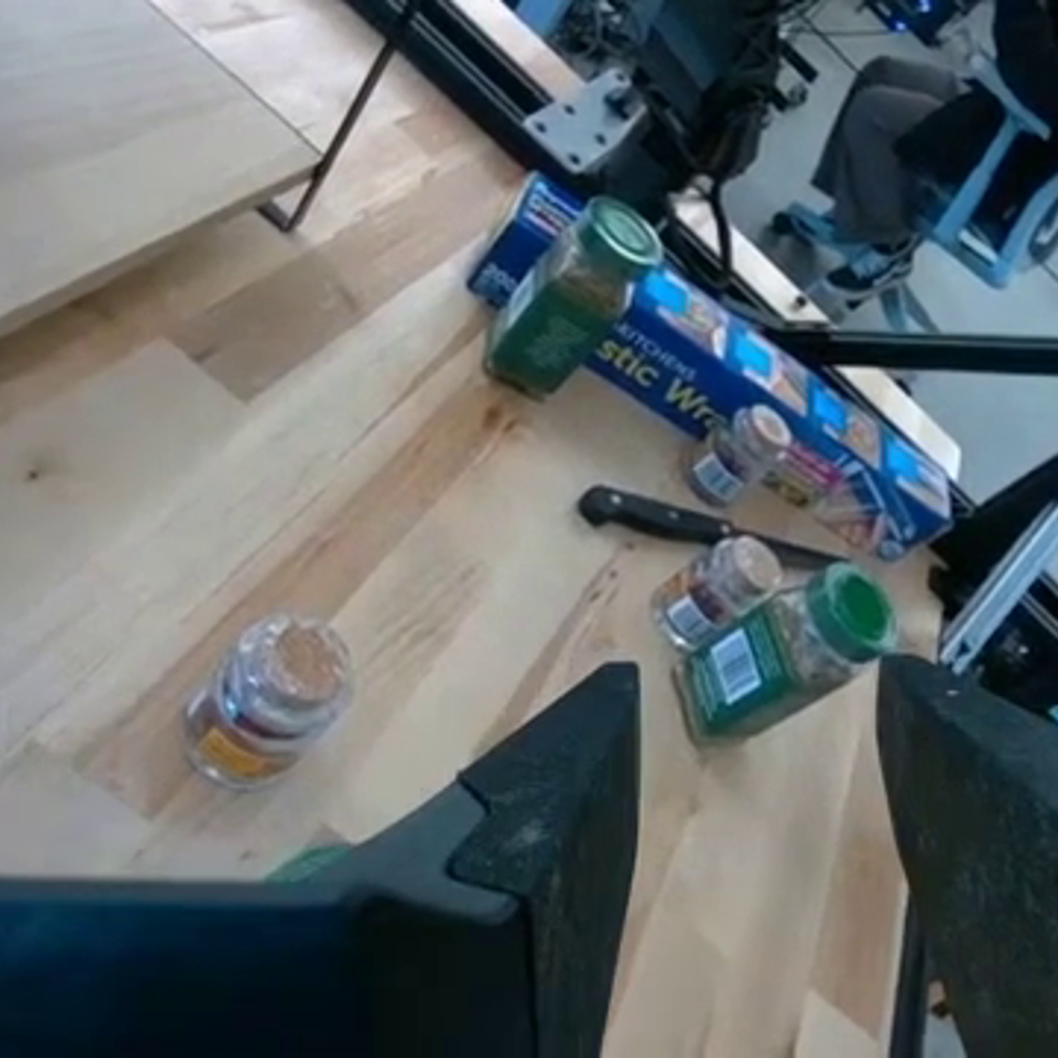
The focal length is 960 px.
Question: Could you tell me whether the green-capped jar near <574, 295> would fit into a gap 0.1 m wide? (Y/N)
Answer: Y

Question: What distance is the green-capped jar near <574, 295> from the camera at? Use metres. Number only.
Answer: 0.471

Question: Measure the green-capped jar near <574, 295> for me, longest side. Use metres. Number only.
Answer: 0.113

